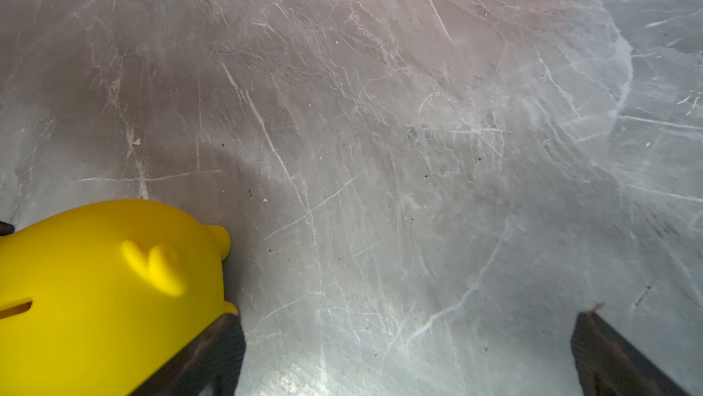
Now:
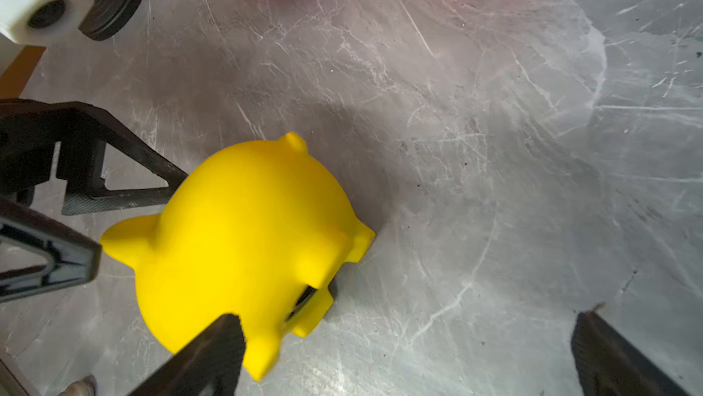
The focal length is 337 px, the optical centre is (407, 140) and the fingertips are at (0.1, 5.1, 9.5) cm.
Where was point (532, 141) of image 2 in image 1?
[551, 143]
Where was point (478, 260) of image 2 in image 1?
[486, 262]
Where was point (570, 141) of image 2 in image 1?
[591, 148]
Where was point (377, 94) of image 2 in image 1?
[387, 74]
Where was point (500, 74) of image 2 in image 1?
[522, 71]
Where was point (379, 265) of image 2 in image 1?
[376, 257]
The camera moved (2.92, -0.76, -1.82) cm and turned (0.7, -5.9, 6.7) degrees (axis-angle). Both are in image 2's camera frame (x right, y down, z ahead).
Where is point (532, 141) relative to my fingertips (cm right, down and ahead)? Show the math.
Match in image 1: (551, 143)
Lens distortion: small
Without the rotation = (551, 143) rotated by (-0.7, 5.9, -6.7) degrees = (594, 128)
Shift in x = 594 − 532 = 62 px
Pixels from centre = 594 − 407 = 187 px
Depth = (focal length × move right − pixels from centre × move ahead) / shift = (337 × 2.92 − 187 × (-1.82)) / 62 = (984.04 − (-340.34)) / 62 = 1324.38 / 62 = 21.4 cm
Right of the camera = (x − centre x) × depth / focal length = (532 − 407) × 21.4 / 337 = 7.9 cm
Down from the camera = (y − centre y) × depth / focal length = (141 − 140) × 21.4 / 337 = 0.1 cm
From the fingertips = (right, down, depth) − fingertips = (7.9, 0.1, 21.4) − (0.1, 5.1, 9.5) = (7.8, -5.0, 11.9) cm
Between the fingers? no
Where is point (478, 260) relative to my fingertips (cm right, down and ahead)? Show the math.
Match in image 1: (486, 262)
Lens distortion: small
Without the rotation = (486, 262) rotated by (-0.7, 5.9, -6.7) degrees = (539, 258)
Shift in x = 539 − 478 = 61 px
Pixels from centre = 539 − 407 = 132 px
Depth = (focal length × move right − pixels from centre × move ahead) / shift = (337 × 2.92 − 132 × (-1.82)) / 61 = (984.04 − (-240.24)) / 61 = 1224.28 / 61 = 20.1 cm
Right of the camera ≈ 4.2 cm
Down from the camera ≈ 6.7 cm
From the fingertips = (right, down, depth) − fingertips = (4.2, 6.7, 20.1) − (0.1, 5.1, 9.5) = (4.1, 1.6, 10.6) cm
Between the fingers? no
